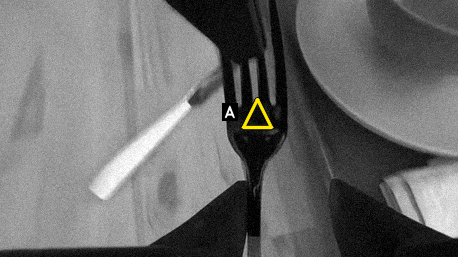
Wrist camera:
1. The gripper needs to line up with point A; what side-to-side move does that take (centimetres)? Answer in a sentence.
Taken left-right from the claw, point A is located 1.3 centimetres to the left.
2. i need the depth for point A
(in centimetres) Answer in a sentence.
The camera's distance to point A comes out to 10.9 centimetres.
